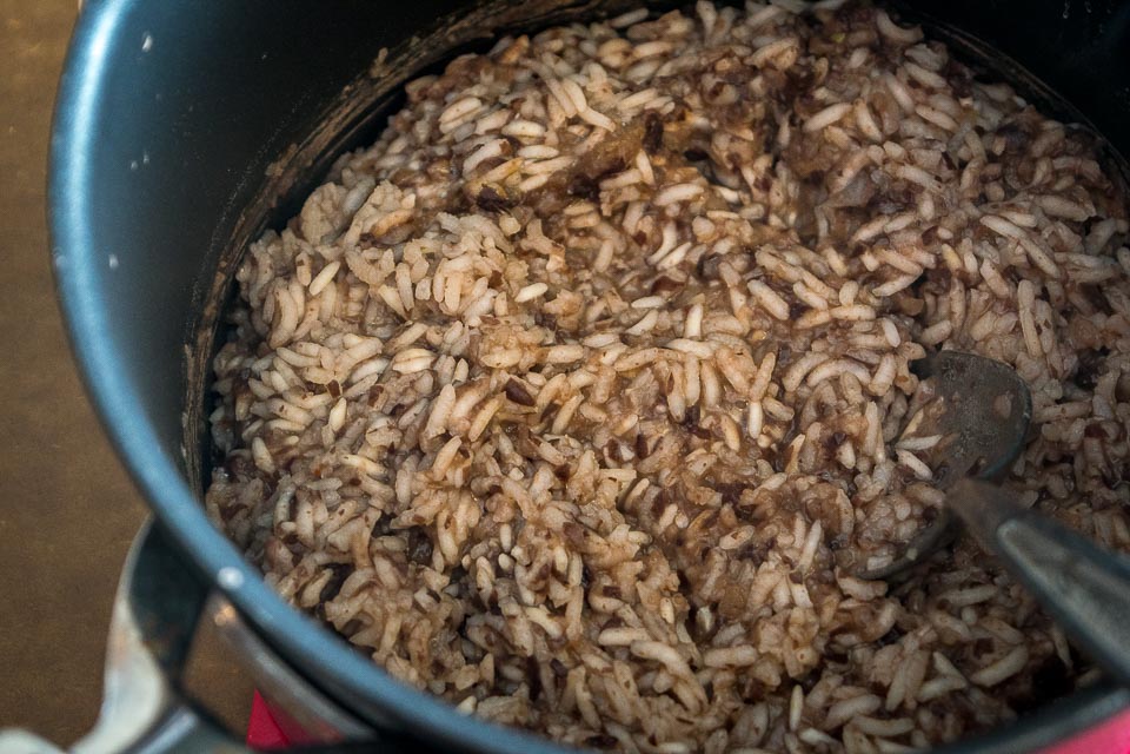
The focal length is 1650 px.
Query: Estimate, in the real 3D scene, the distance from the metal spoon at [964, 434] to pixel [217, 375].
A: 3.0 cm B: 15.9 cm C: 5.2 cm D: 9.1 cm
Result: B
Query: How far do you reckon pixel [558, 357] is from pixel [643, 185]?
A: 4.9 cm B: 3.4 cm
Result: A
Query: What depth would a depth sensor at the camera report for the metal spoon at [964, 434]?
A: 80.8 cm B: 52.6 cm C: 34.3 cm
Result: C
